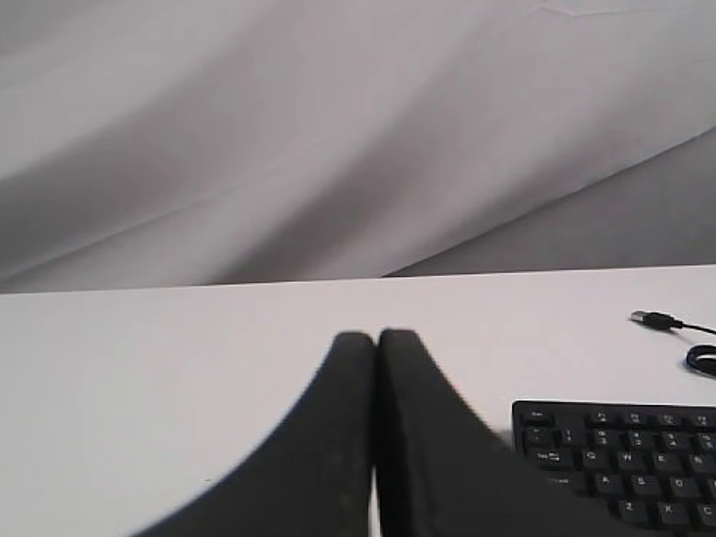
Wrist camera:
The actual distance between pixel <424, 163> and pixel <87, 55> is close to 335 mm.
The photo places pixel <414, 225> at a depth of 735 mm.
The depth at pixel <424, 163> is 696 mm.
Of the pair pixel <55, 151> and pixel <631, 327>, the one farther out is pixel <55, 151>.
